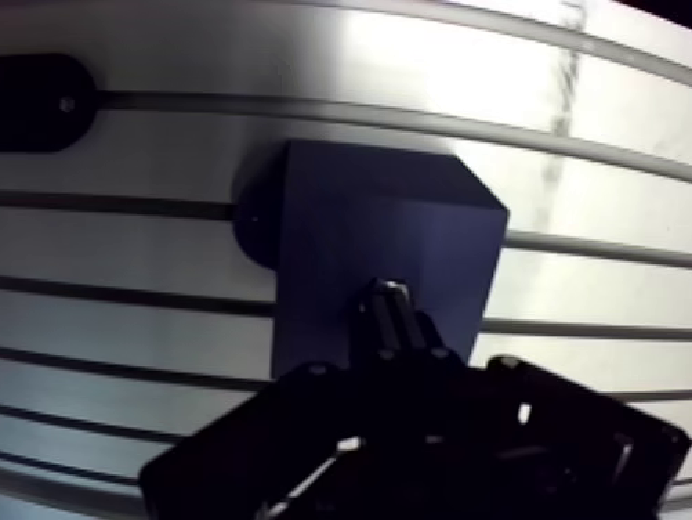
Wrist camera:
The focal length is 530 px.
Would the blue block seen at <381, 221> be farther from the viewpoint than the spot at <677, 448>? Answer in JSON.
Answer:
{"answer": true}
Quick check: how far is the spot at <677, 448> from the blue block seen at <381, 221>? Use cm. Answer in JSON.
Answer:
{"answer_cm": 10.9}
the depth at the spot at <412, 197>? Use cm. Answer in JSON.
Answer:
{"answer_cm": 16.7}
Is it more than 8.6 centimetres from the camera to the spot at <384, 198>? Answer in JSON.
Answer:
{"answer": true}
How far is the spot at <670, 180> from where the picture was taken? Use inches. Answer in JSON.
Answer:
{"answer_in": 9.5}
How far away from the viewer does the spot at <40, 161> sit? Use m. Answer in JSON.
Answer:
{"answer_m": 0.218}
